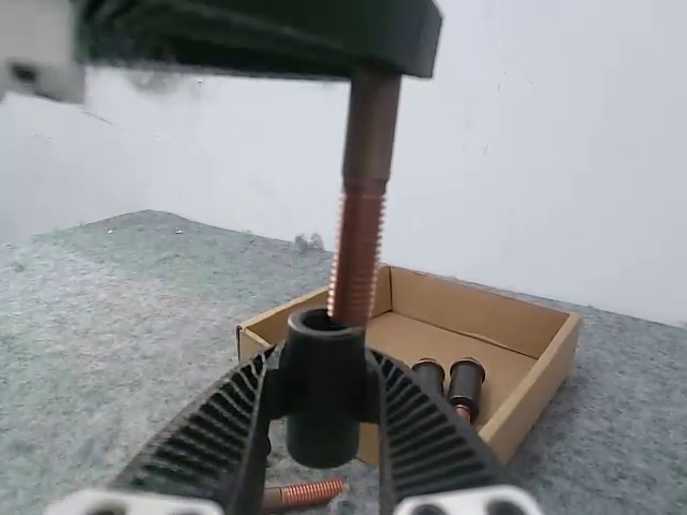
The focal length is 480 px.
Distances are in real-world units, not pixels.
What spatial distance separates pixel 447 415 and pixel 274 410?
3.9 centimetres

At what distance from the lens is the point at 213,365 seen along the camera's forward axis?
1.017ft

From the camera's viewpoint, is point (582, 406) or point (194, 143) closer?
point (582, 406)

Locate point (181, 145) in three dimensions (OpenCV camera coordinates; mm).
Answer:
(-216, -141, 609)

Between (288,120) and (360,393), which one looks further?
(288,120)

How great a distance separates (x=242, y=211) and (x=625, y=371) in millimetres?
434

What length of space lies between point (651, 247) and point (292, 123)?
0.351 metres

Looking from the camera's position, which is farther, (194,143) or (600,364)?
(194,143)

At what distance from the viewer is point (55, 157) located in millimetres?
766

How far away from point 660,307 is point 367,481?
0.949ft

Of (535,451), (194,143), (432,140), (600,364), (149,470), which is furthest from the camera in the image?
(194,143)

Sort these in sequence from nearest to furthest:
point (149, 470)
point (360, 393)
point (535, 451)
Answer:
point (149, 470)
point (360, 393)
point (535, 451)

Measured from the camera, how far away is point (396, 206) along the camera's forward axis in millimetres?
475

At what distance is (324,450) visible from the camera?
0.371 feet

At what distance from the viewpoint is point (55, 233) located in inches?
22.44

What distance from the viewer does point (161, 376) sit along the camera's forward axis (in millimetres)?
297

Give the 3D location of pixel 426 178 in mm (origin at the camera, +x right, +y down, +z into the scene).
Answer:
(67, -74, 451)

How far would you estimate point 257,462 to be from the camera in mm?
89

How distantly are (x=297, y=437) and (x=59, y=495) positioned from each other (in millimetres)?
162

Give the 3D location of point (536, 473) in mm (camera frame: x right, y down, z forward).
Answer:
(84, 100, 225)

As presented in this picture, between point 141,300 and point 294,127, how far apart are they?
235 mm

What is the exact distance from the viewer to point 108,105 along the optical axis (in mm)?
662

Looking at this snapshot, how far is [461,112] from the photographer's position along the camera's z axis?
418mm
